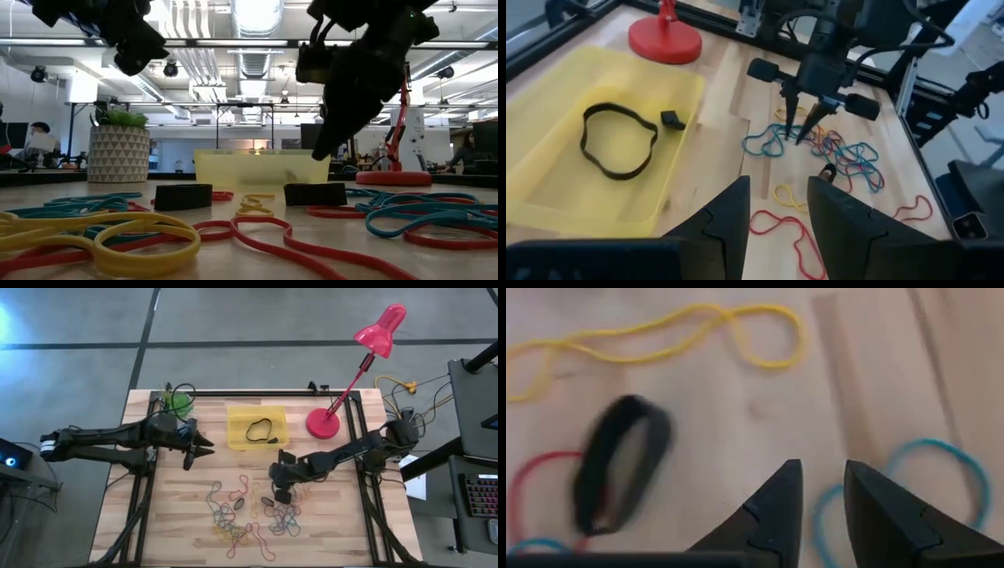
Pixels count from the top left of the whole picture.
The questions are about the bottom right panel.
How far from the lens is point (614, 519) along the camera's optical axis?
0.16m

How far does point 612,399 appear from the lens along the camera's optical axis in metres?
0.17

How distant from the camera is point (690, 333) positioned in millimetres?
168

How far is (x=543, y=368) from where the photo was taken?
176 mm

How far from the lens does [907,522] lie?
2.63 inches

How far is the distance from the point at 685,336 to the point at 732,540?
12.5 cm

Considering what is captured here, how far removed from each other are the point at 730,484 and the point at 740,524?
86mm

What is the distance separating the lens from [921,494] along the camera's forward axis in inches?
5.59

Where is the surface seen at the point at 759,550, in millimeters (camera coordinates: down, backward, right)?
(20, -60, 1)

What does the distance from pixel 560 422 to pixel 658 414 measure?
48 mm

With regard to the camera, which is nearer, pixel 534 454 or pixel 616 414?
pixel 616 414

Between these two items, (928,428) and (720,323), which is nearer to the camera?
(928,428)

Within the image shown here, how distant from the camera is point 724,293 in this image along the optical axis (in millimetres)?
169

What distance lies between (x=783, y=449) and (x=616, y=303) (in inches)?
4.10

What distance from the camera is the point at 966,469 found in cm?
14.1

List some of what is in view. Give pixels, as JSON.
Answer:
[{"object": "blue band", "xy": [931, 492]}]

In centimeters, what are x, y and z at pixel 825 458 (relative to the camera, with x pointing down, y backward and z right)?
(1.3, -15.0, 2.9)
